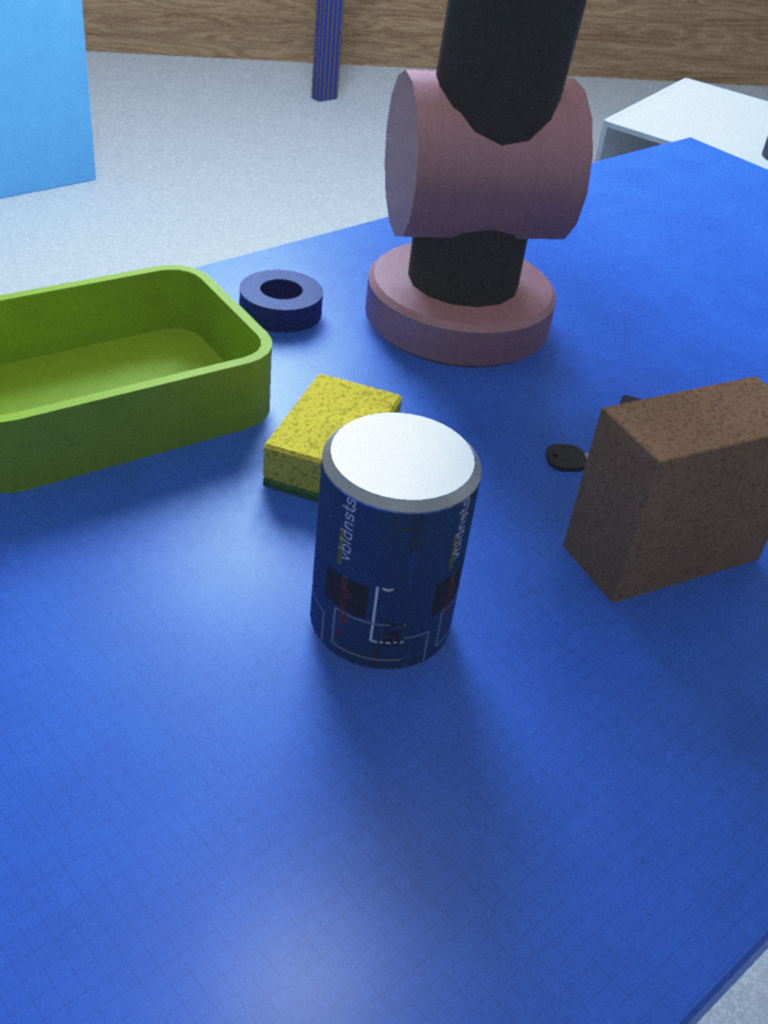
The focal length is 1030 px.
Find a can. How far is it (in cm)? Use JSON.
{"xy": [391, 538], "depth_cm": 45.7}
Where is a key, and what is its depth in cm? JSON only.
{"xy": [566, 457], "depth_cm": 66.8}
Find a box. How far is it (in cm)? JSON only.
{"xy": [673, 489], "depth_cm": 52.8}
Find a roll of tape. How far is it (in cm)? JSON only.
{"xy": [287, 289], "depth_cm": 78.9}
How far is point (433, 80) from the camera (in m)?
0.671
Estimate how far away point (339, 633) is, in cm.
50.6
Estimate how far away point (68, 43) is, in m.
2.575
